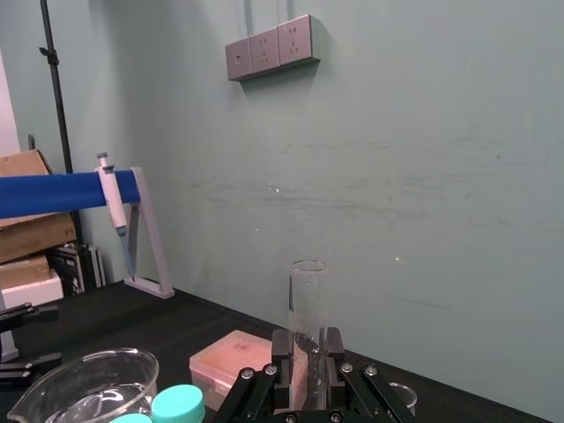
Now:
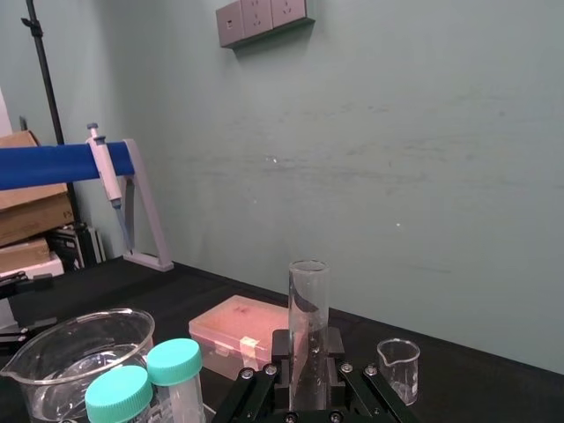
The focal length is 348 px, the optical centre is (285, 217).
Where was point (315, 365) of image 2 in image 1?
moved
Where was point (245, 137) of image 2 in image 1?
[249, 166]
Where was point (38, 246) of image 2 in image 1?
[38, 263]
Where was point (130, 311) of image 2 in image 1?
[136, 351]
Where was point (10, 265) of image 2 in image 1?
[9, 282]
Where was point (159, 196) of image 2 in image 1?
[161, 219]
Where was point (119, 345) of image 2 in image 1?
[123, 384]
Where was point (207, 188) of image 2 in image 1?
[210, 213]
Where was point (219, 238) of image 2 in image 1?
[220, 263]
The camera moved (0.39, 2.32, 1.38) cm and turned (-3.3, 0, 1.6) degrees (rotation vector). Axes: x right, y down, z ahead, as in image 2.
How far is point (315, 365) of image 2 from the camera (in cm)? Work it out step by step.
In image 1: it moved, so can't triangulate
Depth by eye ≈ 15.2 cm
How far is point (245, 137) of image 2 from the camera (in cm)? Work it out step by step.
In image 1: (249, 166)
Lens distortion: small
Corrected for the turn = (249, 166) rotated by (3.3, 0, -1.6) degrees = (247, 146)
Shift in y = 146 - 137 = 9 px, too small to triangulate
Depth by eye ≈ 93.4 cm
